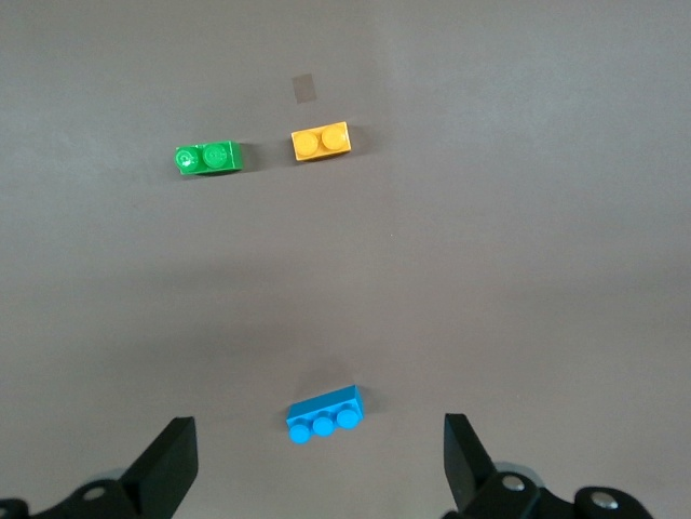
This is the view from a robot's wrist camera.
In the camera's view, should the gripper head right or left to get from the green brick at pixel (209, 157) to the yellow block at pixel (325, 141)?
right
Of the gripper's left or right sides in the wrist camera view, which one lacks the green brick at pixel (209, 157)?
right
